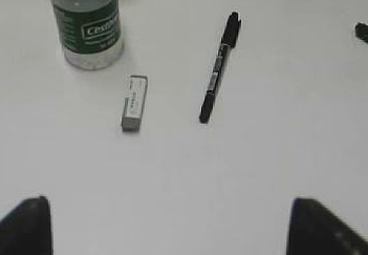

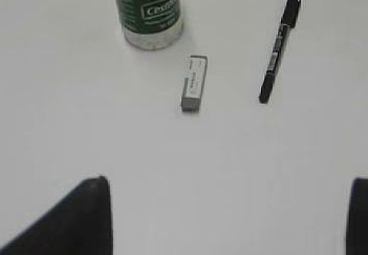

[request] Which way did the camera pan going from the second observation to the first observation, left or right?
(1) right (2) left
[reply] 1
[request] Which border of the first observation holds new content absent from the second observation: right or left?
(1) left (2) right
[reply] 2
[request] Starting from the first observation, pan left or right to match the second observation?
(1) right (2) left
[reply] 2
